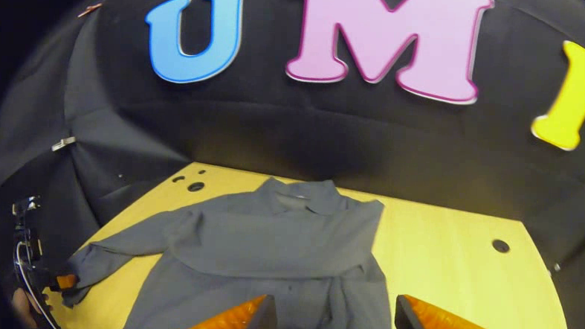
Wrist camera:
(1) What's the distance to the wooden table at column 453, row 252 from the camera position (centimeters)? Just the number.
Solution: 38.5
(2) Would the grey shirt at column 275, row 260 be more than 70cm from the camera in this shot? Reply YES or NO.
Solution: NO
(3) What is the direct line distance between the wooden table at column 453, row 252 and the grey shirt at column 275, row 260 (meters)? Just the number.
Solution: 0.373
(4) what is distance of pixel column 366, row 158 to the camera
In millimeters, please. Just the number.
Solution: 528
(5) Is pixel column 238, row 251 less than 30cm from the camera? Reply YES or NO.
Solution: NO
